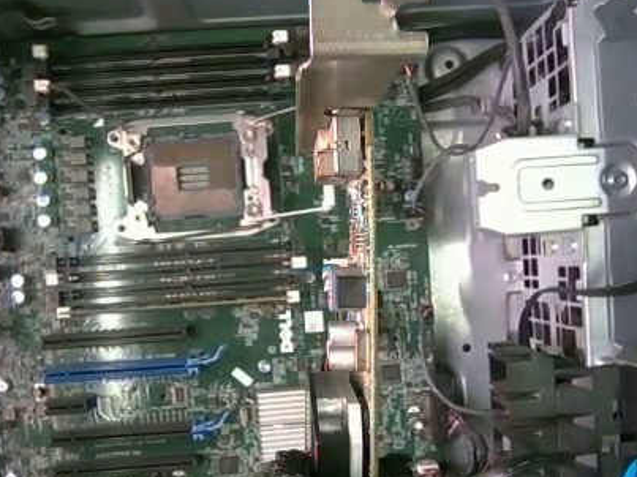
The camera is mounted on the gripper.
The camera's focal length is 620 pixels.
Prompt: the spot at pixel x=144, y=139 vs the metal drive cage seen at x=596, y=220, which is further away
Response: I'd go with the spot at pixel x=144, y=139.

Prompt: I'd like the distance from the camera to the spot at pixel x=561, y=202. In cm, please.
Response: I'd say 31.8 centimetres.

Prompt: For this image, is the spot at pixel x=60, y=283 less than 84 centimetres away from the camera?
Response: Yes

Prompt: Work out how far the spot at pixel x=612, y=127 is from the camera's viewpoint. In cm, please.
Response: 32.2 centimetres, roughly.

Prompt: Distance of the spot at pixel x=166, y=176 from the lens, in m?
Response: Its depth is about 0.387 metres.

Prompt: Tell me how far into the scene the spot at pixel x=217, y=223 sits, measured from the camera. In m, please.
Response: The camera is 0.388 metres from the spot at pixel x=217, y=223.

